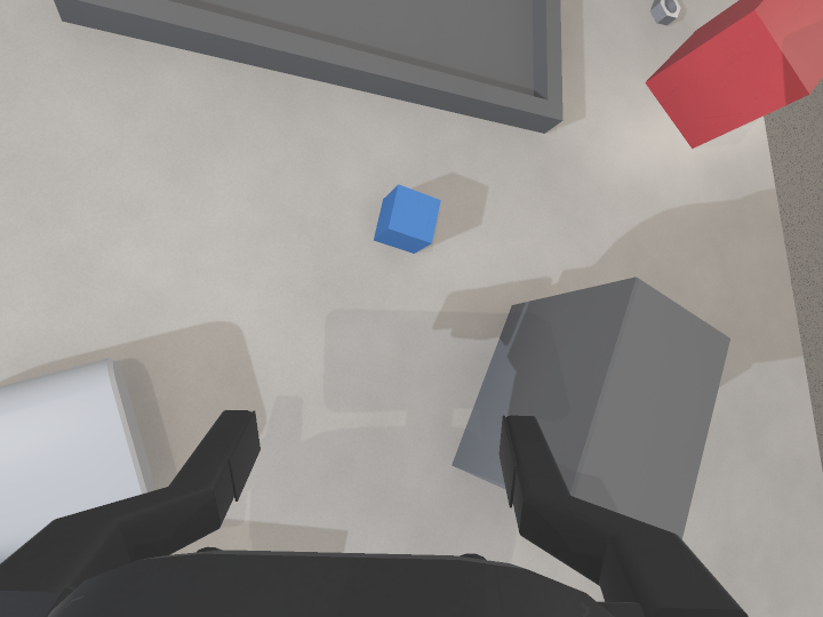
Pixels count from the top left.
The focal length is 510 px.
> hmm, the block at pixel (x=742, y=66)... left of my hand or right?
I'd say right.
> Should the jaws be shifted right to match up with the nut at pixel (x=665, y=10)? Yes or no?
Yes.
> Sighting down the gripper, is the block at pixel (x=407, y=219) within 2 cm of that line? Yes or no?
No.
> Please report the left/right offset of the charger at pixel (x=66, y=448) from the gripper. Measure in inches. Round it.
From here, 3 in to the left.
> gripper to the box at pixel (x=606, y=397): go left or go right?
Hmm, right.
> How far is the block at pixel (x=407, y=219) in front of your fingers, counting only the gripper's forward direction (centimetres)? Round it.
Still 8 cm.
